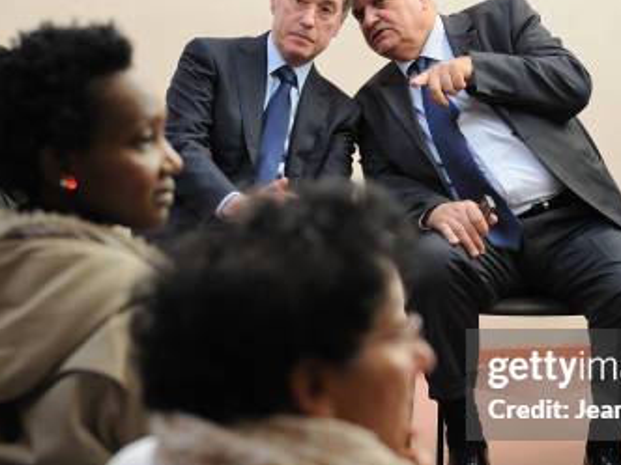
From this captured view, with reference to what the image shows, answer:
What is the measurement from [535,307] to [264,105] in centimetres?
100

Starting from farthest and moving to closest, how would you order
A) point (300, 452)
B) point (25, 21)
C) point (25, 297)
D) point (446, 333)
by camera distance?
1. point (25, 21)
2. point (446, 333)
3. point (25, 297)
4. point (300, 452)

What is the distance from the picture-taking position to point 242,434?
1.24m

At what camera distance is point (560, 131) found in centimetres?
432

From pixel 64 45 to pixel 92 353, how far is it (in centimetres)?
49

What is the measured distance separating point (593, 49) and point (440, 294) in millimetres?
2080

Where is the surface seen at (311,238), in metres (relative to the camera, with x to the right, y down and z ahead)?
(0.00, 0.00, 1.25)

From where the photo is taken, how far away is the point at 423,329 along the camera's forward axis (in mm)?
4054

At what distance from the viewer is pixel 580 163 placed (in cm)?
426

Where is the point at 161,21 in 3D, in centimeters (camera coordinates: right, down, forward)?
(-55, -78, 561)

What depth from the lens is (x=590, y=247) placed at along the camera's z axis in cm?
412

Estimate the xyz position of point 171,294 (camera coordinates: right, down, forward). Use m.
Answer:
(-0.12, 0.05, 1.27)

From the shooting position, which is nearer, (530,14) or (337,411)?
(337,411)

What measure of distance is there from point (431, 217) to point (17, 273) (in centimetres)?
245

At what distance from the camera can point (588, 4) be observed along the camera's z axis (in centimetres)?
575

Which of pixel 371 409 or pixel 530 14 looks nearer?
pixel 371 409

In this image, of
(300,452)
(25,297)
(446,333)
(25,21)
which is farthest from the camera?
(25,21)

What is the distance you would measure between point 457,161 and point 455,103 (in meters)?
0.18

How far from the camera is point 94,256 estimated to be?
1834 mm

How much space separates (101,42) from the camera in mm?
2047

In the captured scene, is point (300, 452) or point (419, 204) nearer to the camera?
point (300, 452)

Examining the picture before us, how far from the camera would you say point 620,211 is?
13.9ft

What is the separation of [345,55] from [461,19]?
1313 millimetres
